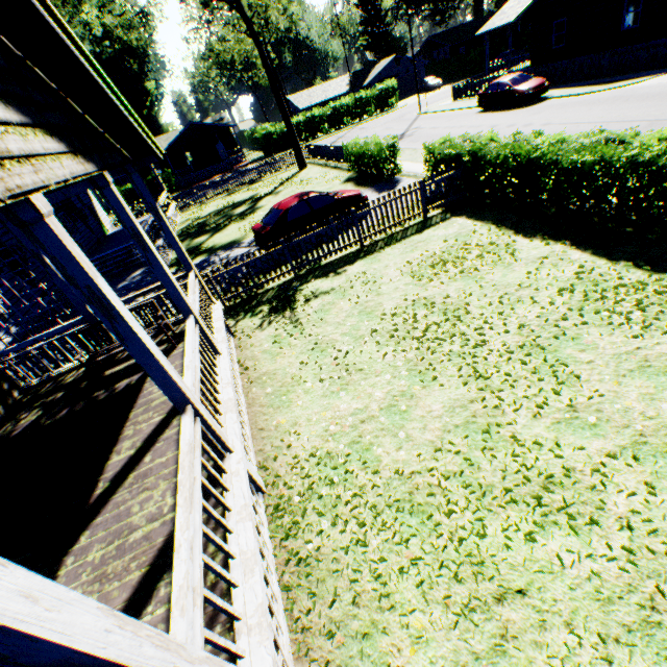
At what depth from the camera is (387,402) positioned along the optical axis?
577 centimetres

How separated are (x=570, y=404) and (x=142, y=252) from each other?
6.76 metres

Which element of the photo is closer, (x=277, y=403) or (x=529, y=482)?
(x=529, y=482)

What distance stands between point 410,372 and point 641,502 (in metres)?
3.39

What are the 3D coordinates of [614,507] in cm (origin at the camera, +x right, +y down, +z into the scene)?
(310, 191, 368)

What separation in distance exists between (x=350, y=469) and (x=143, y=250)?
4.65 meters

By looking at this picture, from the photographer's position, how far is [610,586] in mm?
3201

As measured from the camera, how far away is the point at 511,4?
28719 mm

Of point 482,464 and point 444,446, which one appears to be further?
point 444,446

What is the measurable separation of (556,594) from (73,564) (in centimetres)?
532

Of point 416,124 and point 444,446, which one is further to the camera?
point 416,124

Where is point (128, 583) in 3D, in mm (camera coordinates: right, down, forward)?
(-2204, 2687, 3590)

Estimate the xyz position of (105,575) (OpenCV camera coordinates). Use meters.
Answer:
(-2.55, 2.71, 3.73)

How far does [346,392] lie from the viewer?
6.26m

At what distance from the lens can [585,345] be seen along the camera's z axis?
548cm

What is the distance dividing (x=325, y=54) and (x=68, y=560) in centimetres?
9483

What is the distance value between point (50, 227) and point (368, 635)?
4835 mm

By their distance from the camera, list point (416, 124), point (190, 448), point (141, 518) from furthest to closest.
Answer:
1. point (416, 124)
2. point (141, 518)
3. point (190, 448)

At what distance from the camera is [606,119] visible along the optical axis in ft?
47.3

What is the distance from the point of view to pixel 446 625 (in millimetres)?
3326

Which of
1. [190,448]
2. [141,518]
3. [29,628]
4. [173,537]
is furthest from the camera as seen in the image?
[141,518]

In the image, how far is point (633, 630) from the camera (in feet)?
9.66

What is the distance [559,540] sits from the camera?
141 inches
